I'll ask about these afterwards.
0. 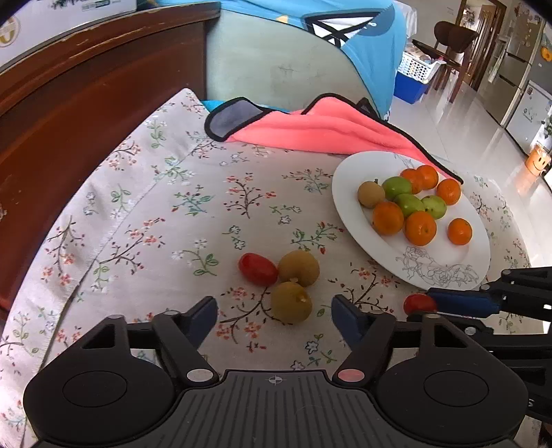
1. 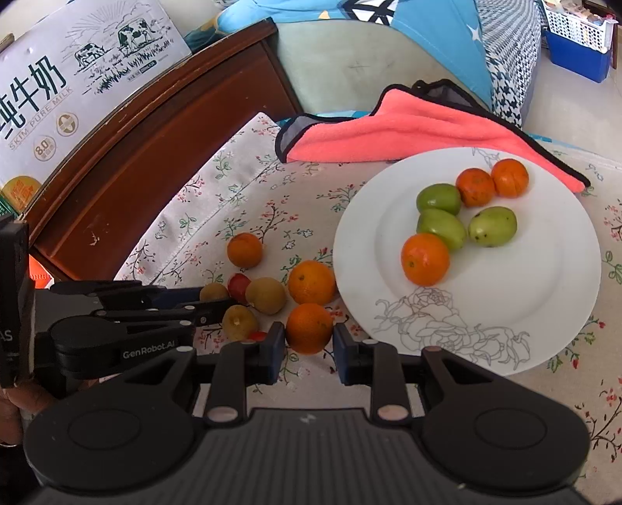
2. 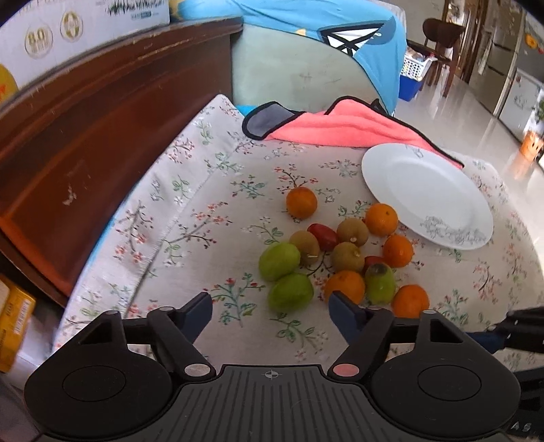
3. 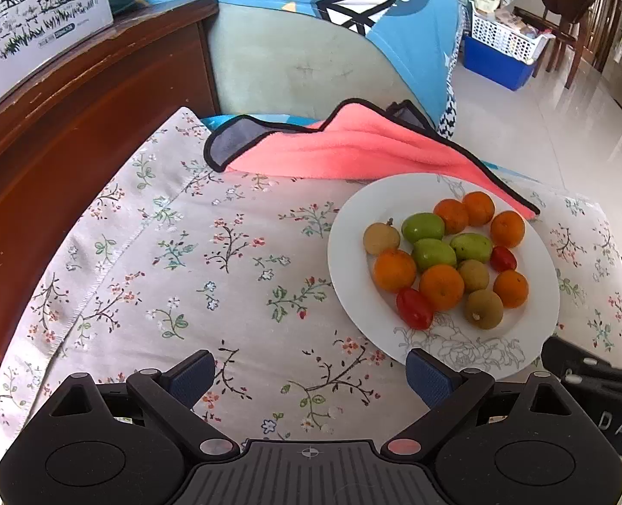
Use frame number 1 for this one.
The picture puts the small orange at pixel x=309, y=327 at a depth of 0.134 metres.
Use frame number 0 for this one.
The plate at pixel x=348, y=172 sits 0.275 metres from the camera.
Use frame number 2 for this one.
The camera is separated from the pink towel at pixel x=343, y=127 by 0.346 metres.
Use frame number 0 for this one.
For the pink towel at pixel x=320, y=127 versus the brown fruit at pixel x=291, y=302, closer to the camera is the brown fruit.
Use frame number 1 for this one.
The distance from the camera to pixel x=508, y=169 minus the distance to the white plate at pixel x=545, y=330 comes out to 0.055 metres.
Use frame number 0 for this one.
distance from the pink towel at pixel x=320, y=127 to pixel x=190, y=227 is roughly 0.204 metres
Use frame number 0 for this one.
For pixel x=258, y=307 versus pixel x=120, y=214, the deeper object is pixel x=120, y=214.
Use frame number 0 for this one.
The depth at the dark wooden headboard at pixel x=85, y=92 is 0.169 metres.
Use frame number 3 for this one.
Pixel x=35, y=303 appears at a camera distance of 0.202 metres.
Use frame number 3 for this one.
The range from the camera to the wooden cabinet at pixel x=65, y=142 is 0.219 metres.
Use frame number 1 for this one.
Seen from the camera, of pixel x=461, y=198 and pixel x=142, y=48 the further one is pixel x=142, y=48.
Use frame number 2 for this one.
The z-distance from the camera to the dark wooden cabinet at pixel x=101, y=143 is 0.179 metres.
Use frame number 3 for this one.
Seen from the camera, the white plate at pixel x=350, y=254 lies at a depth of 0.246 metres.
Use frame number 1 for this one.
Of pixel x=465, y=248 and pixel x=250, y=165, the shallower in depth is pixel x=465, y=248.
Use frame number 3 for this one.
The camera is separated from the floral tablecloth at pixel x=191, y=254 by 0.262 metres.
